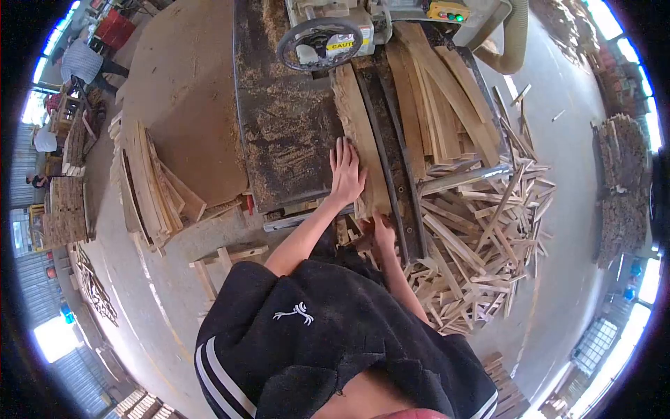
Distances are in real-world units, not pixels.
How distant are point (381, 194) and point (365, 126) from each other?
196 mm

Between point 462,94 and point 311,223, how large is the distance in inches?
21.57

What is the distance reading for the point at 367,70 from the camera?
1.855 ft

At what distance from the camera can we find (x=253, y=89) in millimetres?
594

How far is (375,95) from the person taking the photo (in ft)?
1.855

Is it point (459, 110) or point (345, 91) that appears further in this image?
point (345, 91)

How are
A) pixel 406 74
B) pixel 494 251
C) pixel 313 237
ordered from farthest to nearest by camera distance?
pixel 494 251
pixel 406 74
pixel 313 237

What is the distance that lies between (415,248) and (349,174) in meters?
0.303

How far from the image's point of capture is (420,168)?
22.99 inches

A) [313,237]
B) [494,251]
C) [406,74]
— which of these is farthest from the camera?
[494,251]

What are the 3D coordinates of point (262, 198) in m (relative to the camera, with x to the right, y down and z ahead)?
(-0.235, -0.008, 0.619)

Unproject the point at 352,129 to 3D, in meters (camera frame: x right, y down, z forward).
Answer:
(0.035, -0.205, 0.587)

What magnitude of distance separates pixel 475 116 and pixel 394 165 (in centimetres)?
29.2

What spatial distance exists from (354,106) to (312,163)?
20.6 centimetres

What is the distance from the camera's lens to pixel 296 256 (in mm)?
437

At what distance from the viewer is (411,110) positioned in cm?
57.5

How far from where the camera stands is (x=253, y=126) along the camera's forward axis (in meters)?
0.602

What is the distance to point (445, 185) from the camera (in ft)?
2.177

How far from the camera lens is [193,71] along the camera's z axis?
23.62 inches

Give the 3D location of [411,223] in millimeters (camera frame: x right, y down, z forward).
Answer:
(208, 67, 602)

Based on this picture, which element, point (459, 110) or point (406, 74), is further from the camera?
point (406, 74)

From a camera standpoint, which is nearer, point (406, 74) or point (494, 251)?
point (406, 74)

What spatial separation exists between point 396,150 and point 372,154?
7.5 cm
